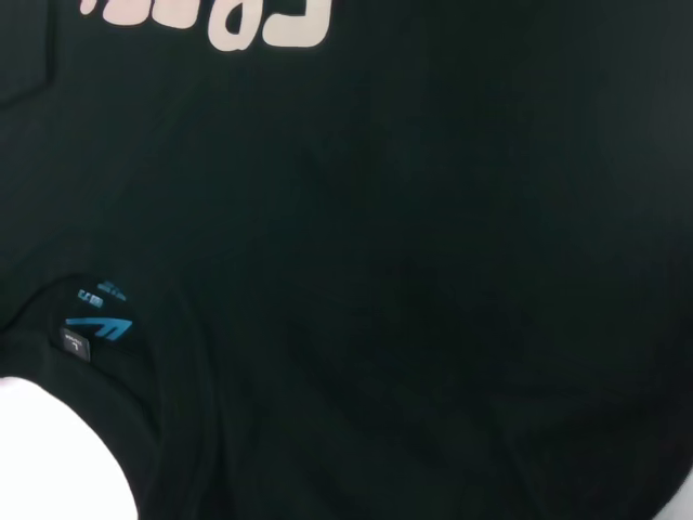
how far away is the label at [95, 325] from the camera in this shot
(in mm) 319 mm from the camera.
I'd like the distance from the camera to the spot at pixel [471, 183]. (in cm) Maybe 22.7 cm.
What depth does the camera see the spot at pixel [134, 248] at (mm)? It's 315 mm away.
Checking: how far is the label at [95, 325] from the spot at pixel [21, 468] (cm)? That's roughly 8.4 cm.
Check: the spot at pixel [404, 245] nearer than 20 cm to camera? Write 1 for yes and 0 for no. 0
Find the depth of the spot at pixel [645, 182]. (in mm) Maybe 197 mm.
